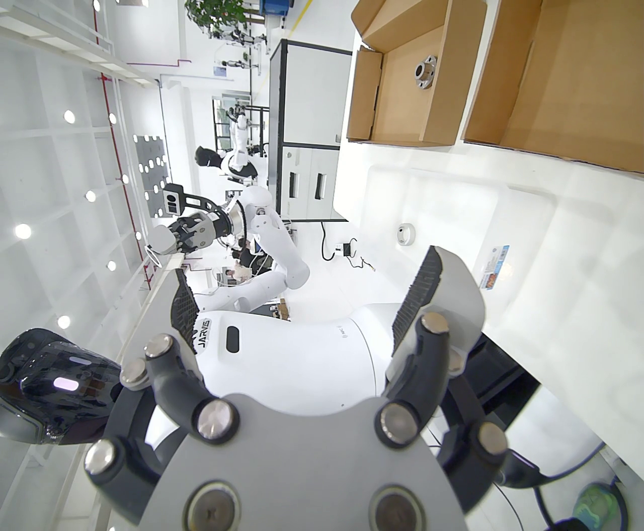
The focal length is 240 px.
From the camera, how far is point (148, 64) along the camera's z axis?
14.700 ft

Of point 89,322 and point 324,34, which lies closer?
point 324,34

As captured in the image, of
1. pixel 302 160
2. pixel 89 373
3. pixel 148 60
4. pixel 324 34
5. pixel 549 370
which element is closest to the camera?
pixel 549 370

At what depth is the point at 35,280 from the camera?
3.045 metres

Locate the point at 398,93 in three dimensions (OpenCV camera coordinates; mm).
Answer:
(206, -374, 530)

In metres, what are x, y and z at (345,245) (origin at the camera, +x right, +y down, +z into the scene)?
(0.337, -0.107, 2.256)

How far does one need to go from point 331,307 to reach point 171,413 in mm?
2883

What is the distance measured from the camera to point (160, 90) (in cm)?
469.8

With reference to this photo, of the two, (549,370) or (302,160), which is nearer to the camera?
(549,370)

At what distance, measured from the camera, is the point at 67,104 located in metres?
3.523

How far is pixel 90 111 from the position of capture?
4.101 m

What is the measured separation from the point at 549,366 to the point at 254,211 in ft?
1.863

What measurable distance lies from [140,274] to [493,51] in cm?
684.3

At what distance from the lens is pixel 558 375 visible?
265 millimetres

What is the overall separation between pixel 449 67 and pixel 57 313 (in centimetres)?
501.4

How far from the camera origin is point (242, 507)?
0.045 m

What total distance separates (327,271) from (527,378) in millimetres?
2351

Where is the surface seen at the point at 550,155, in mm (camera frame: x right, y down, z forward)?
(271, -114, 244)

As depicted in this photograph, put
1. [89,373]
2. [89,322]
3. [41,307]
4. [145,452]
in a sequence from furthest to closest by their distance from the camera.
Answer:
[89,322]
[41,307]
[89,373]
[145,452]

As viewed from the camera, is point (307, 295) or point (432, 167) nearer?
point (432, 167)

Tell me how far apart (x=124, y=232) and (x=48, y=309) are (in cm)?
226.3

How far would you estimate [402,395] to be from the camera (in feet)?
0.207

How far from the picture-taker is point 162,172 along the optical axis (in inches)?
207.48
